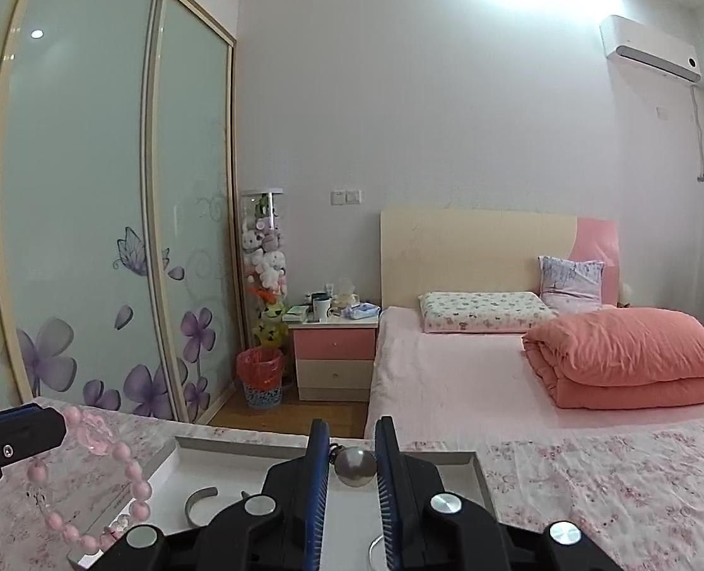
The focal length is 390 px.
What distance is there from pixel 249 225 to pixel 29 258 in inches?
54.32

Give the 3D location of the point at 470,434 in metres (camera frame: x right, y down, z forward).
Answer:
(0.324, 0.399, 0.968)

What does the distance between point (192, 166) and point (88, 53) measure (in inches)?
35.02

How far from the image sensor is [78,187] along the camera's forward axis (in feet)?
3.526

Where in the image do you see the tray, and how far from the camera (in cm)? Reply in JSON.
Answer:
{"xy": [470, 472], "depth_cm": 33.6}

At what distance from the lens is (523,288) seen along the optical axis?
213.2 cm

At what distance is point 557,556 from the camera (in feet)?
0.174

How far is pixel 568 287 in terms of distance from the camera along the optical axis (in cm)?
196.7

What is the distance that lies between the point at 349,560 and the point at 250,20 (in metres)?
2.867

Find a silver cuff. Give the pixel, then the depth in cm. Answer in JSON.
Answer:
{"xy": [197, 498], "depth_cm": 31.7}

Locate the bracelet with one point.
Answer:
[101, 491]

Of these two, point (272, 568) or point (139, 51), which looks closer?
point (272, 568)

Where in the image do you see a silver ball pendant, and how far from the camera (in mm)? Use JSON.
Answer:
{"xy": [357, 466], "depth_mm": 116}

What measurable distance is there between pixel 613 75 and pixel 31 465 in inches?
119.91

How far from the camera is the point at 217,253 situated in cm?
212.9

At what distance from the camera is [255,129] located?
2.268m

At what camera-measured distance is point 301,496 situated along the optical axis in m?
0.078

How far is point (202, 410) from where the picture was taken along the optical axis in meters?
1.856

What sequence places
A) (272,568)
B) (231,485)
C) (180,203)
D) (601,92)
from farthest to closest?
(601,92) → (180,203) → (231,485) → (272,568)

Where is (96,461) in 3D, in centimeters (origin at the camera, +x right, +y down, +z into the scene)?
(-31.8, 20.7, 36.9)

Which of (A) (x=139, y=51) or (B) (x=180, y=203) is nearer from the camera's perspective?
(A) (x=139, y=51)
